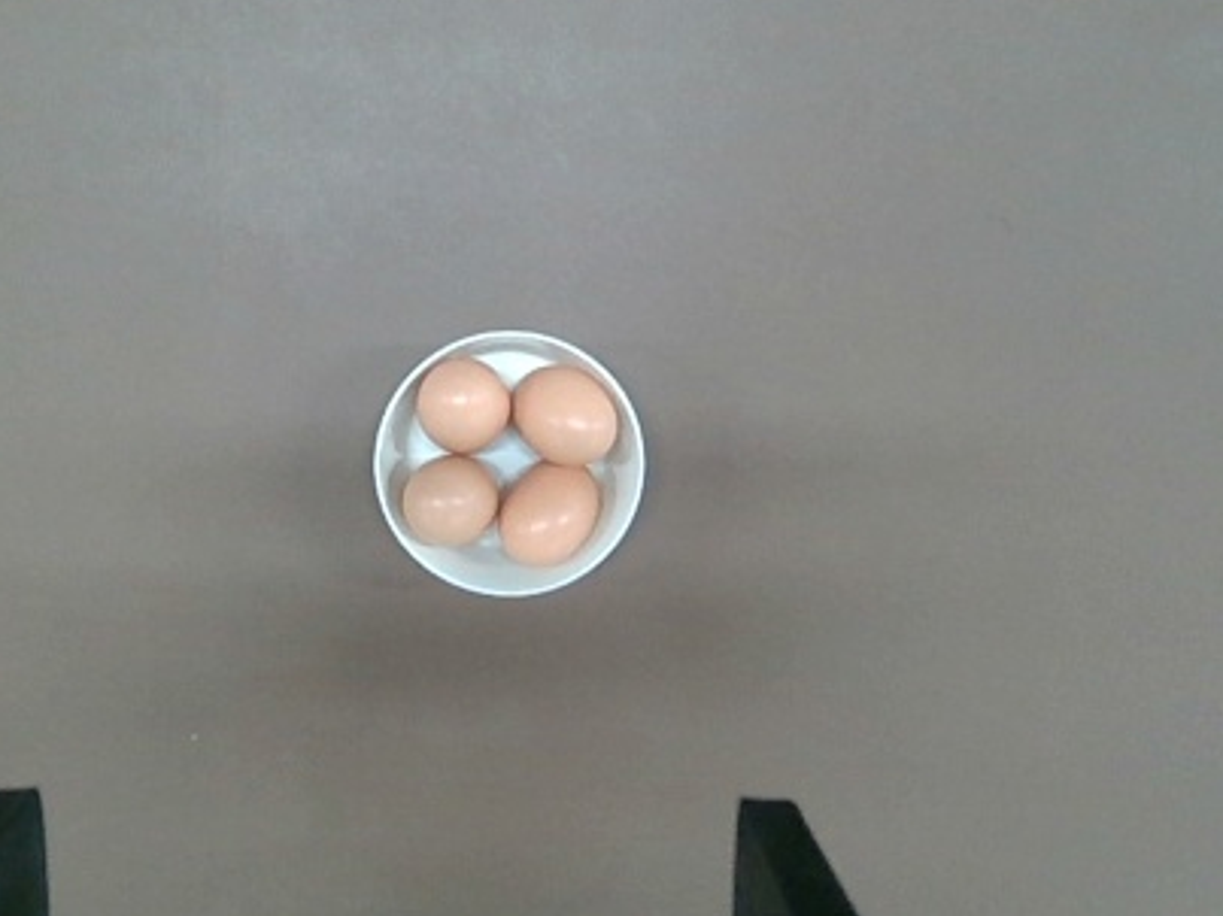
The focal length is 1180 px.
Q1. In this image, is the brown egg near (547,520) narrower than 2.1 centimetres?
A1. No

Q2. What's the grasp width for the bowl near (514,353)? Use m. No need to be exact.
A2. It measures about 0.12 metres.

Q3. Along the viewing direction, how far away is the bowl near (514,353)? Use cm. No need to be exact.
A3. Close to 55 centimetres.

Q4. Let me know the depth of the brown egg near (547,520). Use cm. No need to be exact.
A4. 52 centimetres.

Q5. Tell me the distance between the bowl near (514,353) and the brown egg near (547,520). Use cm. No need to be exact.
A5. My estimate is 8 centimetres.

